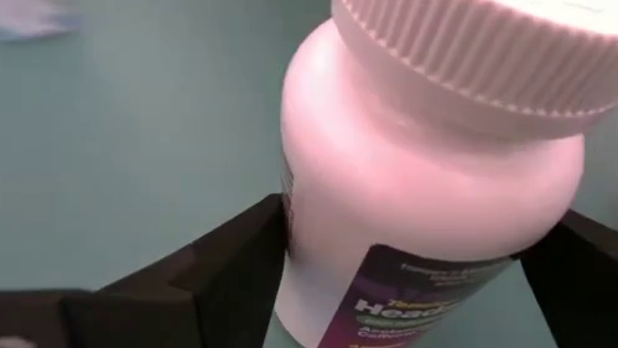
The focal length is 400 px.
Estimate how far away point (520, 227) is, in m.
0.07
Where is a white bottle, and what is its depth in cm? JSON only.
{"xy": [510, 17], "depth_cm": 4.4}
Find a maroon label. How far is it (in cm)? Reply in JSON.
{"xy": [409, 287], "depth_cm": 7.7}
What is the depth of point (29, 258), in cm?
14.1
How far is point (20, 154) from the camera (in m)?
0.17
